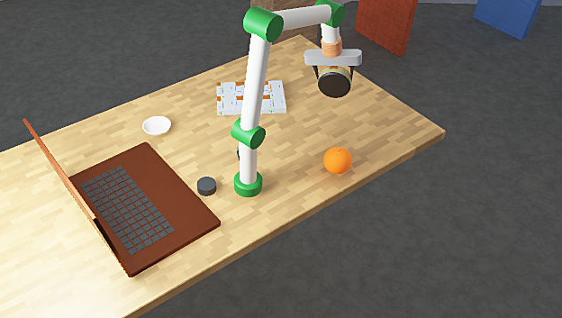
Input: Distance of the surface at (25,120) from the lens in inches? Roughly is fine. Just the number.
Output: 42
Input: Depth of the cap @ (206,186) from the viewer in inches? Roughly is fine. Just the number.
Output: 48
Input: Which is nearest the camera out of the laptop @ (137,205) and the book @ (235,94)?
Output: laptop
